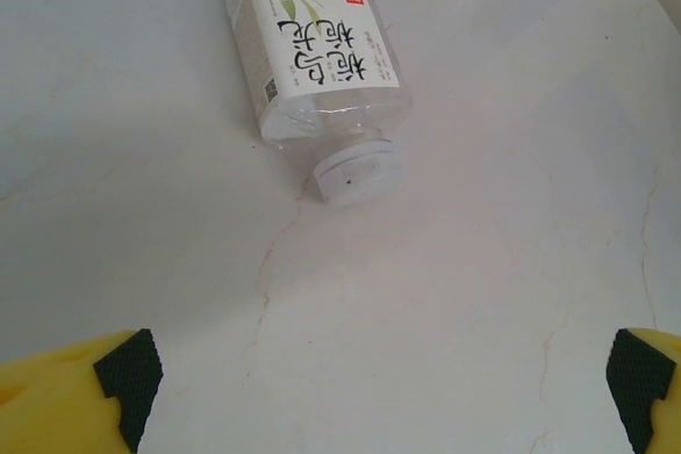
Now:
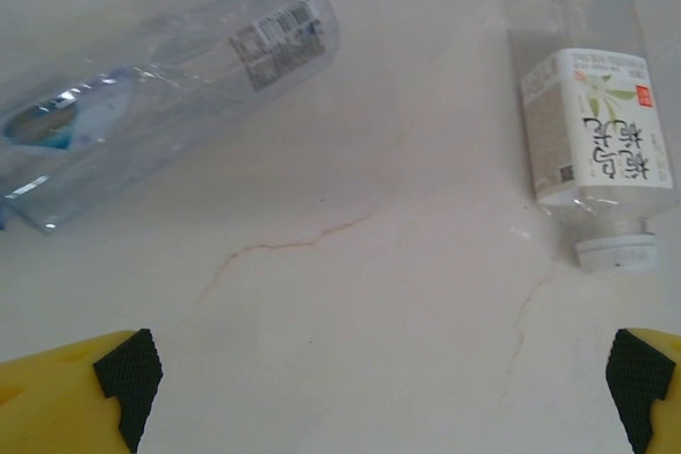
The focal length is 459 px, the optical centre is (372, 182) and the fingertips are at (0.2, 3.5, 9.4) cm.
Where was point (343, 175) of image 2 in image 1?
out of view
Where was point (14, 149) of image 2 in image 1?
out of view
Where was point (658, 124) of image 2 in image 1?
[373, 21]
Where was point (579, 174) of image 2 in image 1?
[281, 86]
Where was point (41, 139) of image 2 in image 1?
out of view
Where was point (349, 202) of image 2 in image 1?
out of view
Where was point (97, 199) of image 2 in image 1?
out of view
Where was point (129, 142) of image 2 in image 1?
out of view
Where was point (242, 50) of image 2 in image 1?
out of view
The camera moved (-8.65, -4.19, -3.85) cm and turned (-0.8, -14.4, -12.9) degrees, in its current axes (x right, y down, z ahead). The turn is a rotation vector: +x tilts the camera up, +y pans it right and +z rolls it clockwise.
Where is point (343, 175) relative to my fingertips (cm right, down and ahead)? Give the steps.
Match in image 1: out of view, so can't triangulate
Depth ≈ 24.3 cm
Right of the camera = (x - centre x) · depth / focal length = (343 - 372) · 24.3 / 459 = -1.5 cm
Down from the camera = (y - centre y) · depth / focal length = (175 - 182) · 24.3 / 459 = -0.4 cm
From the fingertips = (right, down, depth) - fingertips = (-1.5, -0.4, 24.3) - (0.2, 3.5, 9.4) = (-1.7, -3.9, 14.9) cm
Between the fingers? no
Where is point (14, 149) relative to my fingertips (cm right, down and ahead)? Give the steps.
Match in image 1: out of view, so can't triangulate
Depth ≈ 16.1 cm
Right of the camera ≈ -12.8 cm
Down from the camera ≈ -1.2 cm
From the fingertips = (right, down, depth) - fingertips = (-12.8, -1.2, 16.1) - (0.2, 3.5, 9.4) = (-13.0, -4.7, 6.7) cm
Between the fingers? no
